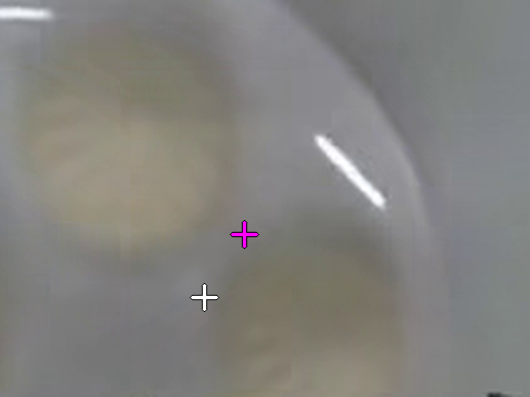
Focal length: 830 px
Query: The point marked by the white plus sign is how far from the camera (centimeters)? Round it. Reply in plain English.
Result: The distance between the lens and the point marked by the white plus sign is 33 centimetres.
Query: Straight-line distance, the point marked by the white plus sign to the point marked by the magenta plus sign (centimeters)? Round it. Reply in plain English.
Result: Going straight from the point marked by the white plus sign to the point marked by the magenta plus sign covers 3 centimetres.
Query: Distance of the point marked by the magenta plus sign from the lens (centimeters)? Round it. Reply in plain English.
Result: From the lens, the point marked by the magenta plus sign is about 34 centimetres away.
